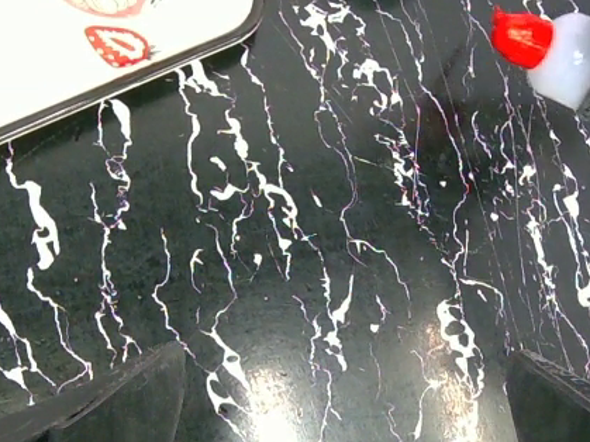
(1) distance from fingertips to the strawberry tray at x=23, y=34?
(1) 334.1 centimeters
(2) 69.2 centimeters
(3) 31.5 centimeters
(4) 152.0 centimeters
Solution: (3) 31.5 centimeters
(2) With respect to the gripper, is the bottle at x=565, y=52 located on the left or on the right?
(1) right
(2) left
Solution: (1) right
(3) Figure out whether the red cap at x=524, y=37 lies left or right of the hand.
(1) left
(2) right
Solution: (2) right
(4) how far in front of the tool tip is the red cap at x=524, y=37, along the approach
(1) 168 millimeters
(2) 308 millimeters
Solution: (2) 308 millimeters
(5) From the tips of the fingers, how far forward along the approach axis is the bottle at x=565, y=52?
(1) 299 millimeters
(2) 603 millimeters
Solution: (1) 299 millimeters
